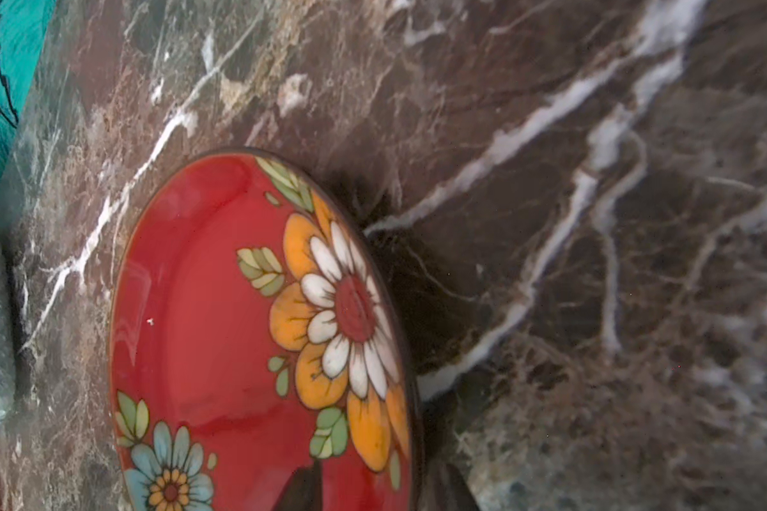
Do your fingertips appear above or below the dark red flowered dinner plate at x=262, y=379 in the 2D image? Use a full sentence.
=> In the 2D image, the fingertips are below the dark red flowered dinner plate at x=262, y=379.
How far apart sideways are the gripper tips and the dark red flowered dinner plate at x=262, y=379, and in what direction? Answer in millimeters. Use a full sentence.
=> The lateral move that lines the hand up with the dark red flowered dinner plate at x=262, y=379 is 39mm to the left.
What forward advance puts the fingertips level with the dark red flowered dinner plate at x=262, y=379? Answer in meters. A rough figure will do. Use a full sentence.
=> To be level with the dark red flowered dinner plate at x=262, y=379, the gripper must still advance 0.05m.
